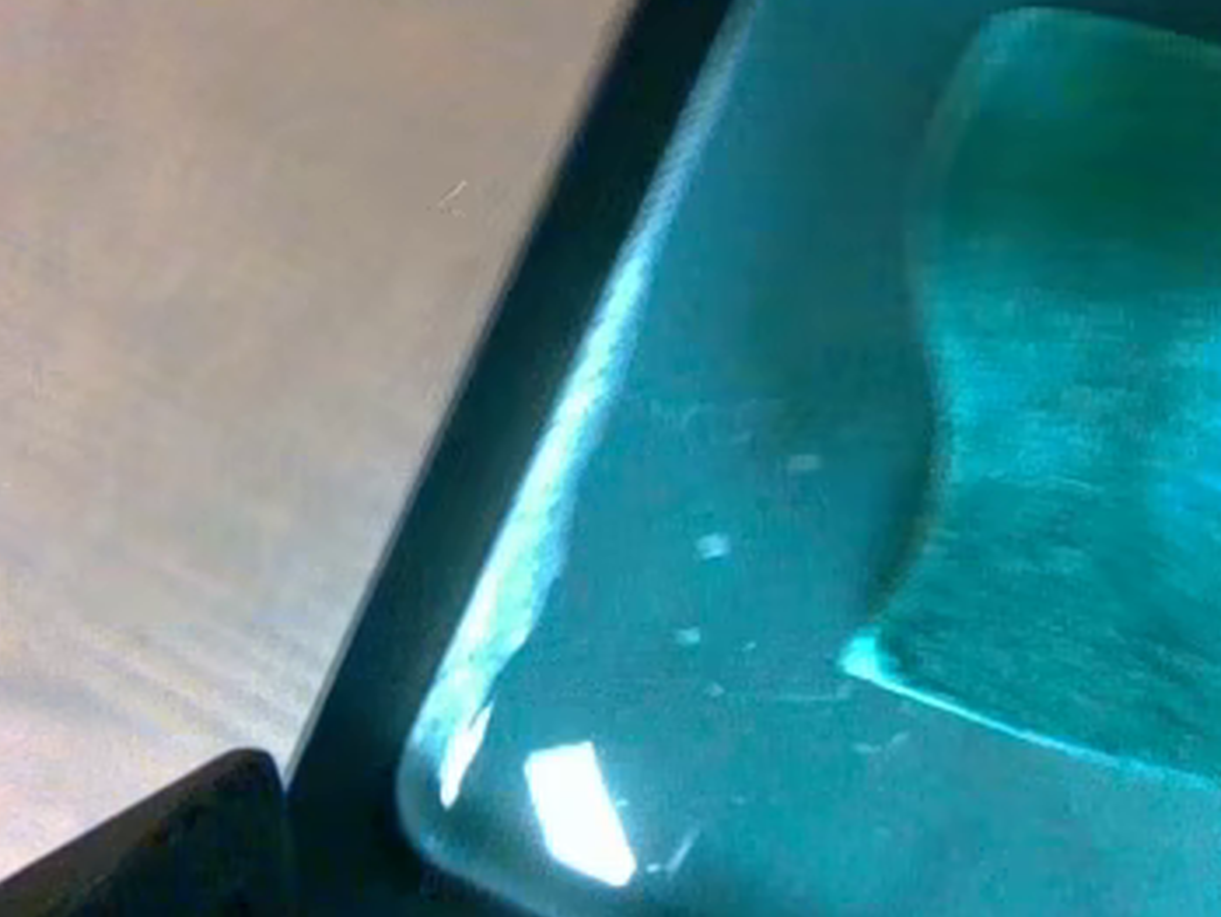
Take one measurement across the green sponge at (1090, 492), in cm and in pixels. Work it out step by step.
Physical size ≈ 11.2 cm
Edges: (1047, 740), (1171, 37)
Apparent size = √((1171 - 1047)² + (740 - 37)²) = 714 px
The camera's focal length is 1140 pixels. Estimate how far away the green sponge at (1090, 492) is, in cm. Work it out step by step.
Distance from the camera = focal length · physical size / apparent size = 1140 · 11.2 / 714 = 17.9 cm
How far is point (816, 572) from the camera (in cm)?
21.1
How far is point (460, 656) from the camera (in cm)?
21.9
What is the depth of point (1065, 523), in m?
0.179
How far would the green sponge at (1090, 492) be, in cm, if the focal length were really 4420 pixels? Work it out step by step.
Distance from the camera = focal length · physical size / apparent size = 4420 · 11.2 / 714 = 69.3 cm
